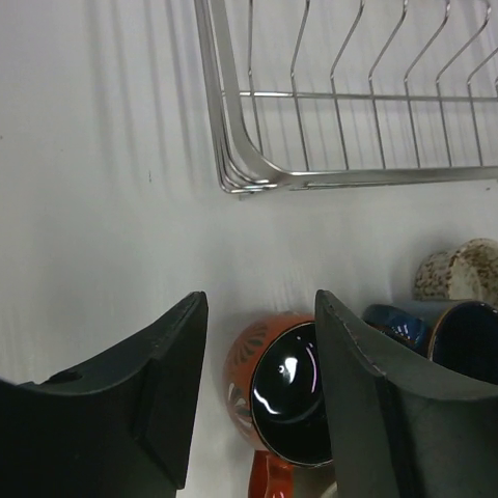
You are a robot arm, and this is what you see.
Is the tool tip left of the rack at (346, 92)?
Yes.
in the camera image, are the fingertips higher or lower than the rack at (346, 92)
The fingertips are lower in the camera image.
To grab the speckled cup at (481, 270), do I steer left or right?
Pretty sure it's right.
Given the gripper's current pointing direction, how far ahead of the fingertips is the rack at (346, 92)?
The rack at (346, 92) is 20.4 centimetres ahead.
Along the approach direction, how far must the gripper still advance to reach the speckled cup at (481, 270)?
Roughly 11.0 centimetres ahead of the tips.
